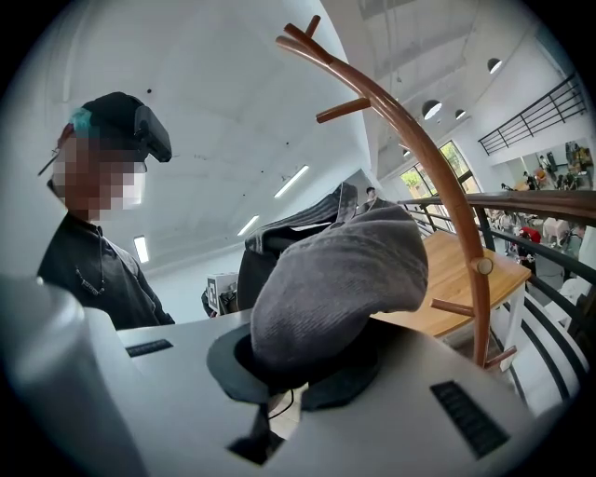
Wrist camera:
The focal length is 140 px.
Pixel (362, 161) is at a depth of 2.8 m.
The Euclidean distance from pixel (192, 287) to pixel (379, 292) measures 4.1 m.
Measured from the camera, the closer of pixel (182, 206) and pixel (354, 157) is pixel (182, 206).
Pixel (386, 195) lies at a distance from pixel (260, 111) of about 3.0 m.
